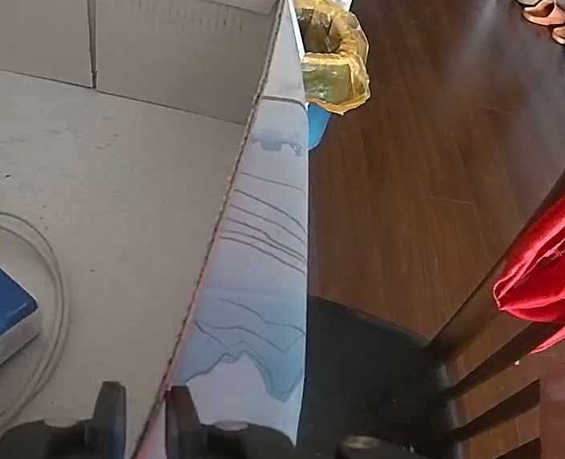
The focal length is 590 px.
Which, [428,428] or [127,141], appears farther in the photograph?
[428,428]

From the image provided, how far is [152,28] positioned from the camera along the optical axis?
0.309 m

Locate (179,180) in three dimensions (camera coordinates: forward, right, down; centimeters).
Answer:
(32.1, -5.6, -2.6)

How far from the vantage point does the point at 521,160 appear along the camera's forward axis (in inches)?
64.30

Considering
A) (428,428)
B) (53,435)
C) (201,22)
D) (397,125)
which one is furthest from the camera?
(397,125)

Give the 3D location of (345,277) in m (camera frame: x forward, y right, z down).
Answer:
(1.242, 0.133, 0.097)

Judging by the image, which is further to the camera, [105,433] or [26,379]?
[26,379]

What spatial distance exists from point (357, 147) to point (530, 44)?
43.55 inches

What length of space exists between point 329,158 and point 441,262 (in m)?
0.368

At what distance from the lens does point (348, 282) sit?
4.054 ft

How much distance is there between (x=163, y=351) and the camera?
261 mm

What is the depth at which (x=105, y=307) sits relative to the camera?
267 mm

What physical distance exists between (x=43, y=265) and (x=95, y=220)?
0.122ft

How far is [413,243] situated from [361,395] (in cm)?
73.4

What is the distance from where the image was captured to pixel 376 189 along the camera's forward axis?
141.9cm

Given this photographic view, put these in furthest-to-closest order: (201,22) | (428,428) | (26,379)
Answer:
(428,428) > (201,22) > (26,379)

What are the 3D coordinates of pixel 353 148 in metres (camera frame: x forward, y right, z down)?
(1.498, 0.183, -0.203)

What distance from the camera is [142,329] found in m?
0.265

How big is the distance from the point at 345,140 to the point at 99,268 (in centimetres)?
127.4

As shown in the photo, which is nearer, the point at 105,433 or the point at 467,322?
the point at 105,433

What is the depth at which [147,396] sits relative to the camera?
0.808 feet

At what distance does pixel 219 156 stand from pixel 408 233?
3.524ft

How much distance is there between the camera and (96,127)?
1.092 feet
